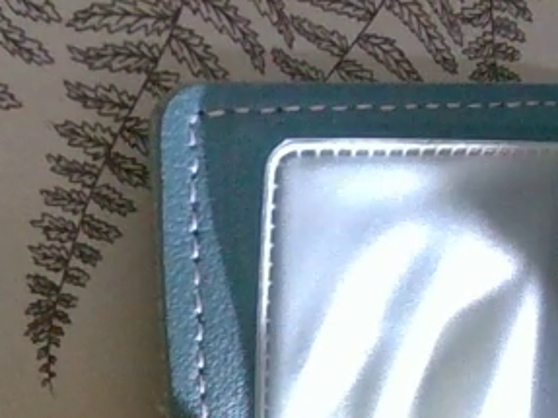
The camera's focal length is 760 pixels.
Depth estimate for the point at column 535, row 251, please. No need to be exact. -> Depth: 10 centimetres.
Find the distance between the point at column 378, row 47 and the camera. No need to be exact. -> Approximately 10 centimetres.
What's the length of the vector from the point at column 356, row 294 to the point at column 424, row 139? No need to be exact. -> Approximately 2 centimetres.
Compute the depth of the point at column 356, row 294 in camera coordinates. No need to be exact. -> 9 centimetres.
Along the viewing direction, how far away is the point at column 461, row 142? No need to be exact. -> Roughly 10 centimetres from the viewpoint.
For this image, is the point at column 228, row 284 less than 4 centimetres away from the camera? -> no
